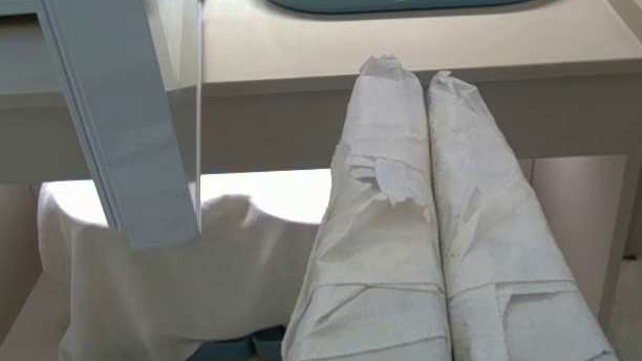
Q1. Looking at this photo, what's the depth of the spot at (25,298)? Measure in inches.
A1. 43.3in

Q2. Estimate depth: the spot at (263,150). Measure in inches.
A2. 25.3in

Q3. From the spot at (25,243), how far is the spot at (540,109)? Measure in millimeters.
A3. 843mm

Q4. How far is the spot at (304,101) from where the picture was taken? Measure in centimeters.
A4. 60.4cm

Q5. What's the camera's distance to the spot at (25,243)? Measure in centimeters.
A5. 110.2cm

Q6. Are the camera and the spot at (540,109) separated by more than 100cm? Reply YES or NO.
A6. NO

